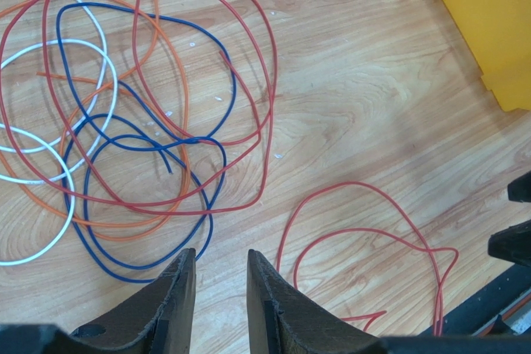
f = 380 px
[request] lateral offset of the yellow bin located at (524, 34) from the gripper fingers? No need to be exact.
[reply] Compared with the fingertips, the yellow bin located at (524, 34) sits off to the side by 0.23 m to the right.
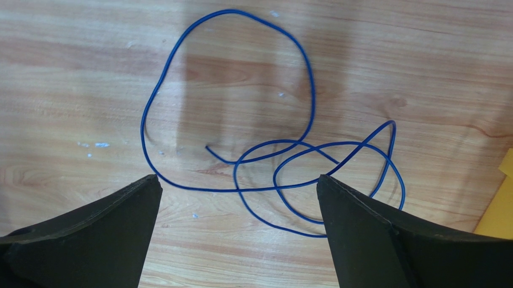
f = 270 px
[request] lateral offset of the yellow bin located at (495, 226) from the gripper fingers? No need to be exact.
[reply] Compared with the fingertips, the yellow bin located at (495, 226) sits off to the side by 0.16 m to the right.
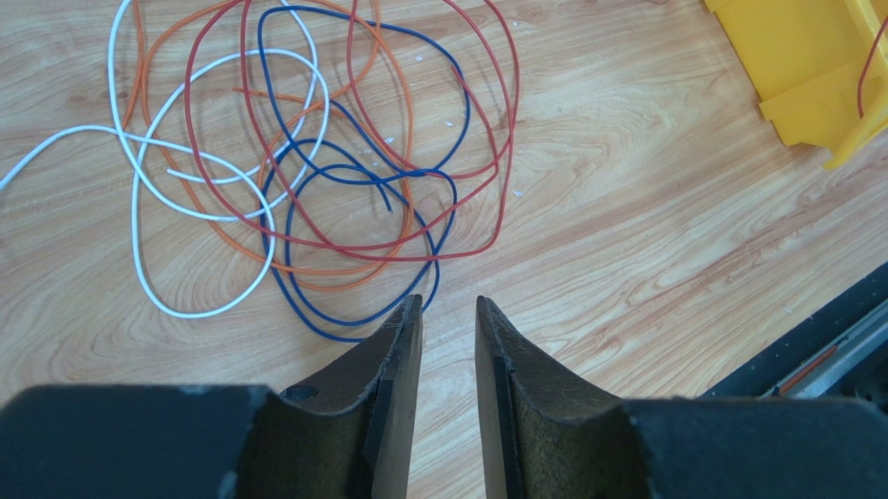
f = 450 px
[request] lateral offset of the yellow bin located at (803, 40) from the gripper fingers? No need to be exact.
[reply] Compared with the fingertips, the yellow bin located at (803, 40) sits off to the side by 0.23 m to the right.
